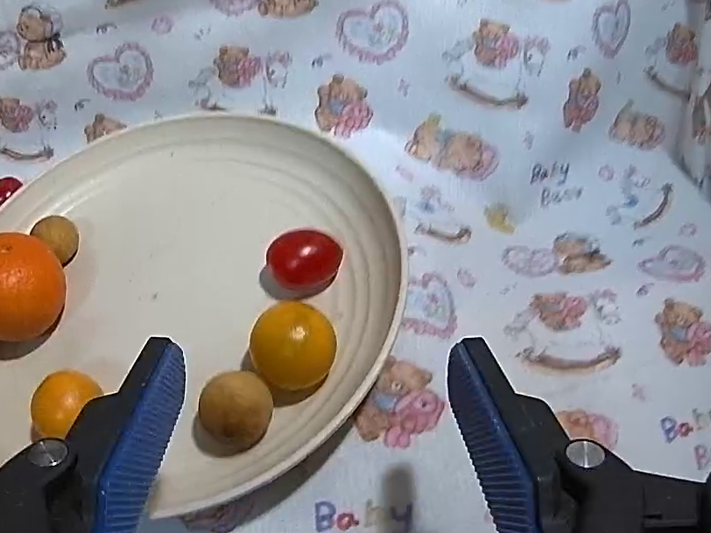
The orange at 8,279 appears at a camera distance of 17.9 centimeters.
The yellow tomato at 290,342 is approximately 2.8 centimeters in width.
The range from the camera to the yellow tomato at 290,342 is 16.5 centimeters.
